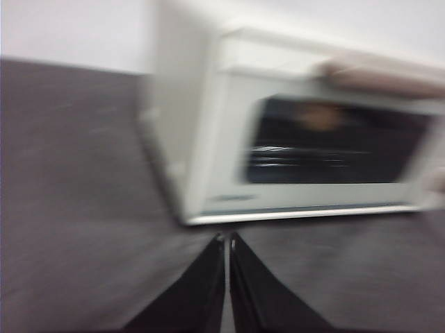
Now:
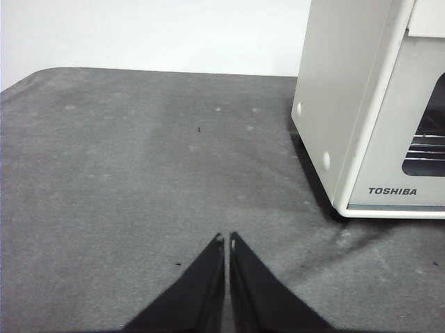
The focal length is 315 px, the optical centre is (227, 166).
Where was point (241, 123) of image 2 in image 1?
[91, 125]
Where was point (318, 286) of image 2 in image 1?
hidden
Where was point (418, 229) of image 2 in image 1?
[253, 227]
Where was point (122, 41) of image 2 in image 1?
out of view
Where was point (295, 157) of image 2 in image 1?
[148, 162]
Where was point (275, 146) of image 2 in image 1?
[129, 151]
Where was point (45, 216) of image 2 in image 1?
out of view
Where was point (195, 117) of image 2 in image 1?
[32, 115]
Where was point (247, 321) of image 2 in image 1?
on the gripper
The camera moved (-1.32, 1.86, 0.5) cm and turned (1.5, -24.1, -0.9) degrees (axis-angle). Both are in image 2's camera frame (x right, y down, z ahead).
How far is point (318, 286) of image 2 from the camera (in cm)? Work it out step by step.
Same point in image 1: hidden, so can't triangulate
Estimated depth ≈ 24.6 cm
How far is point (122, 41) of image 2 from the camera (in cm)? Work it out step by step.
Same point in image 1: out of view, so can't triangulate
Estimated depth ≈ 65.6 cm
